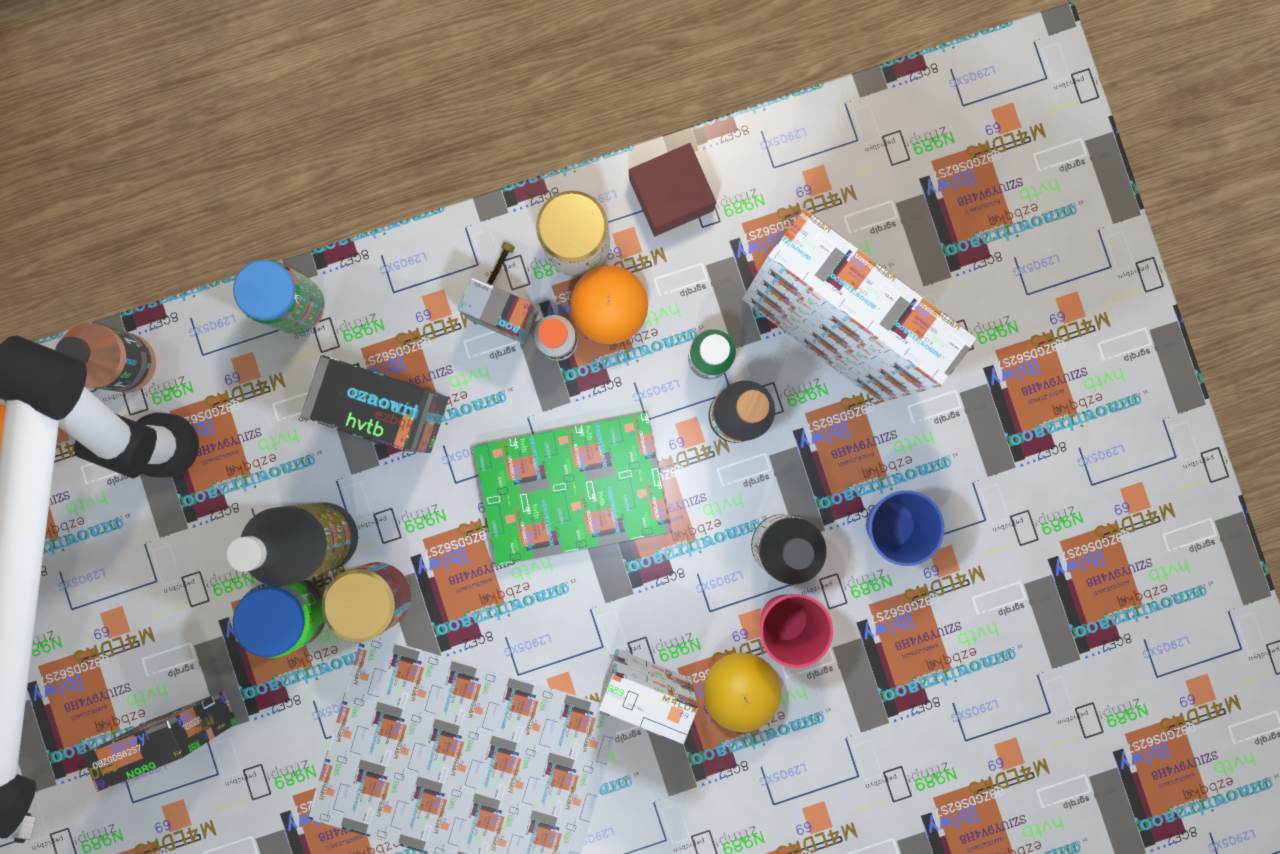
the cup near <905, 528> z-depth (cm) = 149
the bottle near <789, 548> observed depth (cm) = 134
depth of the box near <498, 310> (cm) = 140
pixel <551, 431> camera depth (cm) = 147
